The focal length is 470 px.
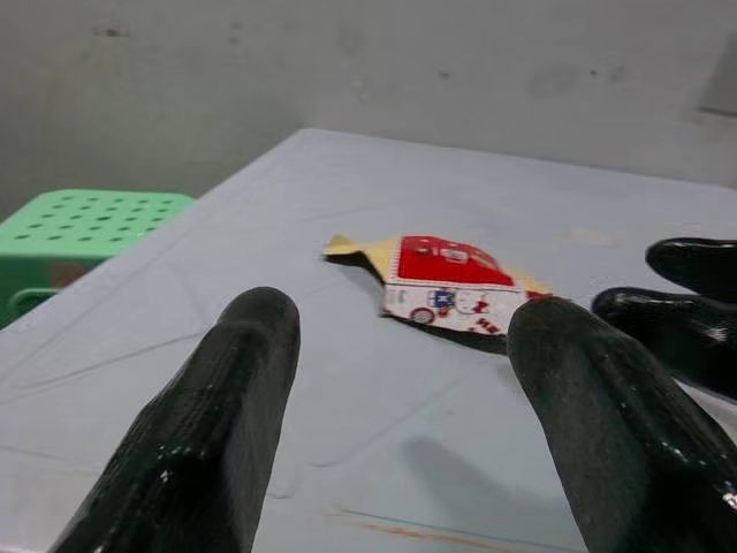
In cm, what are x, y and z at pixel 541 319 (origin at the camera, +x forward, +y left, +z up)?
(9.3, -3.4, -0.9)

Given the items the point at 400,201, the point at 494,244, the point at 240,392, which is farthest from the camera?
the point at 400,201

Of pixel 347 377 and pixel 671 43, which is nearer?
pixel 347 377

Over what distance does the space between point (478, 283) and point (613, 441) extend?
245 millimetres

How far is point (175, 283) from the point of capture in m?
0.30

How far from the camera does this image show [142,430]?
6.1 centimetres

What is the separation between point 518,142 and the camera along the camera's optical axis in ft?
2.90

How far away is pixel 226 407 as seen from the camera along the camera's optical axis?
0.204ft

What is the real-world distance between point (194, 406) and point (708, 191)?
3.394ft

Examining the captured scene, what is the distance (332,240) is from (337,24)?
62.3 centimetres

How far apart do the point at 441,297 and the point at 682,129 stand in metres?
0.83

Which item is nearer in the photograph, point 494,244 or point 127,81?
point 494,244

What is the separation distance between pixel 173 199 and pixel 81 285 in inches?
23.49

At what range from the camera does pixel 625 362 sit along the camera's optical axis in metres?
0.07

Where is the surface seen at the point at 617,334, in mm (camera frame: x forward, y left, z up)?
(77, -41, -10)

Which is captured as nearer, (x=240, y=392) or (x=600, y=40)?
(x=240, y=392)

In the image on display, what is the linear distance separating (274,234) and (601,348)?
0.34 meters

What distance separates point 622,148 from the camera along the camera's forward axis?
2.888 ft

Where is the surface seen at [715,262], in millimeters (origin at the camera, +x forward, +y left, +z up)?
(180, -133, 5)

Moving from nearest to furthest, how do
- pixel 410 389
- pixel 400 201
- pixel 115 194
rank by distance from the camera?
pixel 410 389, pixel 400 201, pixel 115 194

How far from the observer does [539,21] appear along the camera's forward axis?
83.3cm

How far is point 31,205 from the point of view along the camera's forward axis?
2.438 feet

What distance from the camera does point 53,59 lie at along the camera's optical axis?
0.85 meters
